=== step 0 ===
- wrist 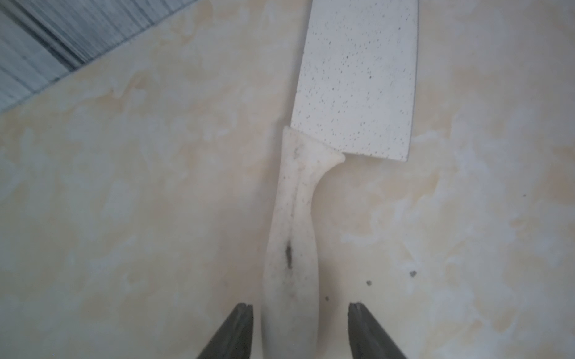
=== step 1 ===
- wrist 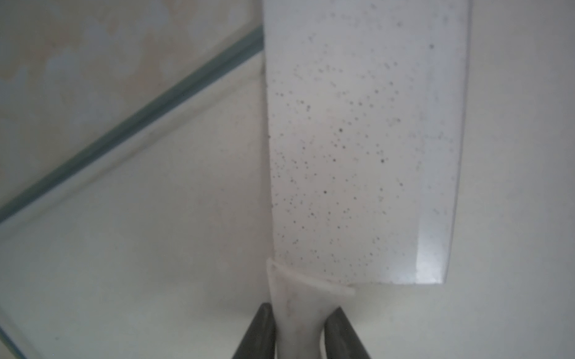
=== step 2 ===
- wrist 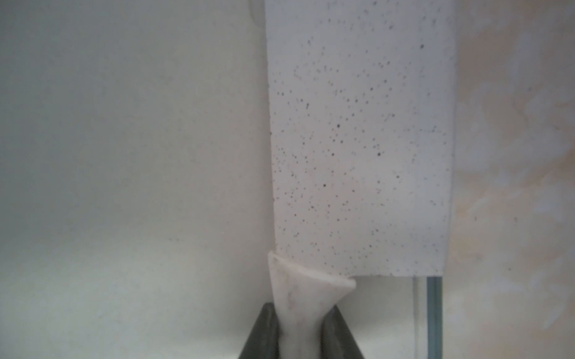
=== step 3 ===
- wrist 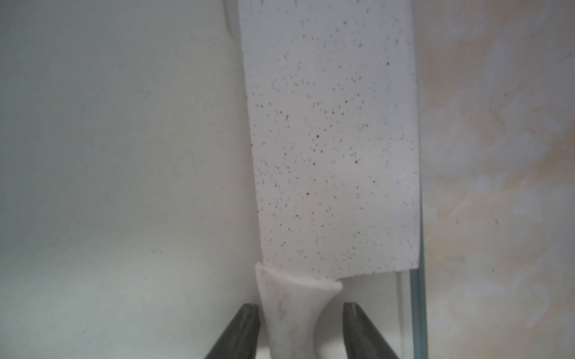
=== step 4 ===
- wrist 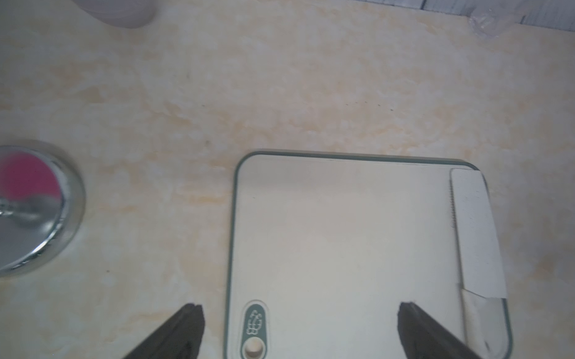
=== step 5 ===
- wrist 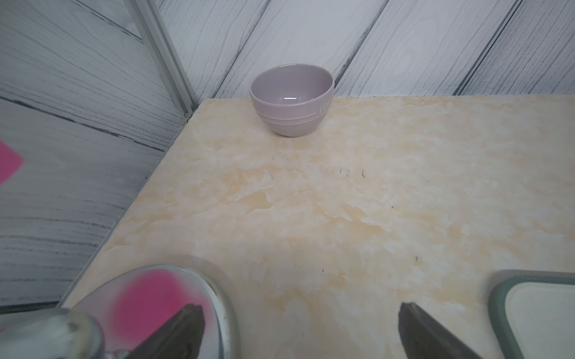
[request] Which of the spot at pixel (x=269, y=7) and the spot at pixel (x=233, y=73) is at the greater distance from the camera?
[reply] spot at pixel (x=233, y=73)
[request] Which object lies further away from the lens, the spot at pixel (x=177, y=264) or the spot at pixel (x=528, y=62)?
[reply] spot at pixel (x=528, y=62)
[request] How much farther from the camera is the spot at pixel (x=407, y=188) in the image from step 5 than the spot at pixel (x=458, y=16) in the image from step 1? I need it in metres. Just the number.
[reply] 0.169
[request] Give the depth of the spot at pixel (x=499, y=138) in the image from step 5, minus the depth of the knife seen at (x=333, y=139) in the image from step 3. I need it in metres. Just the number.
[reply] 0.193
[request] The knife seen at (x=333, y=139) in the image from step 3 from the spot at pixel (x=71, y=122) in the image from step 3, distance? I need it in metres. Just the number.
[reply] 0.102
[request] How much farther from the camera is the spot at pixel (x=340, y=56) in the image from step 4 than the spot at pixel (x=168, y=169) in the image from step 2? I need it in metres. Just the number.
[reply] 0.278
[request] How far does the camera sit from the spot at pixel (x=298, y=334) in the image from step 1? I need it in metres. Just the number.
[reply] 0.072
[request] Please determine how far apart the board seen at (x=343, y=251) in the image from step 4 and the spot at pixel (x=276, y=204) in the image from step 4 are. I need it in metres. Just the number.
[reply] 0.111
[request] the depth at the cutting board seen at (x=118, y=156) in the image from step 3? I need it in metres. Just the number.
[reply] 0.083
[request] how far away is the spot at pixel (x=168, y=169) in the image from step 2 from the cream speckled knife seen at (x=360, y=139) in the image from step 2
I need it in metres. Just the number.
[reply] 0.076
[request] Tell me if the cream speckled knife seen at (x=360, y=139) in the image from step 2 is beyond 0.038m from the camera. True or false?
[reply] True.
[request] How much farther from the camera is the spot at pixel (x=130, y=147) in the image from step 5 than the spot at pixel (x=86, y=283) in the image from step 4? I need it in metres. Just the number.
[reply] 0.067
